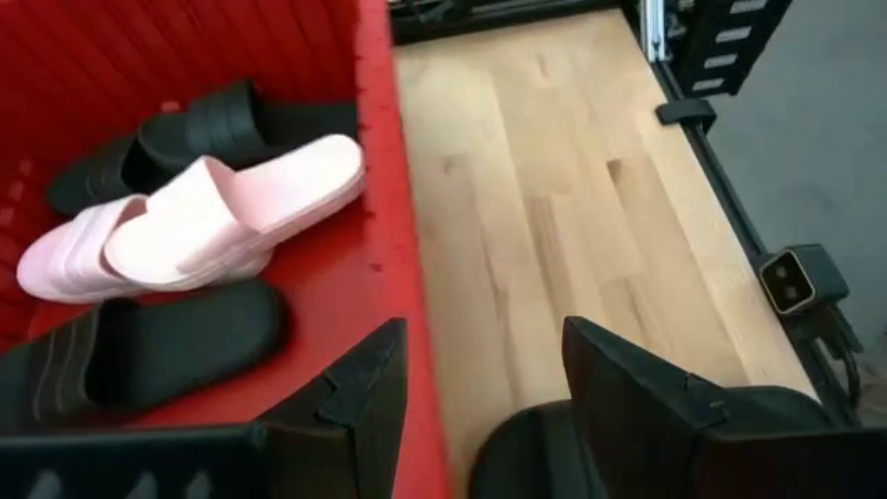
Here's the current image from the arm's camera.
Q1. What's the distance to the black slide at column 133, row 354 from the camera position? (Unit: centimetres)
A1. 38.9

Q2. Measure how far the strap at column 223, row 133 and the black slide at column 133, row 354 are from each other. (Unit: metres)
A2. 0.216

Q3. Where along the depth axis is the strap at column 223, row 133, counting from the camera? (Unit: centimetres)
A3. 43.1

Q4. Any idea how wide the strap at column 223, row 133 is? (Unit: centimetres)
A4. 6.8

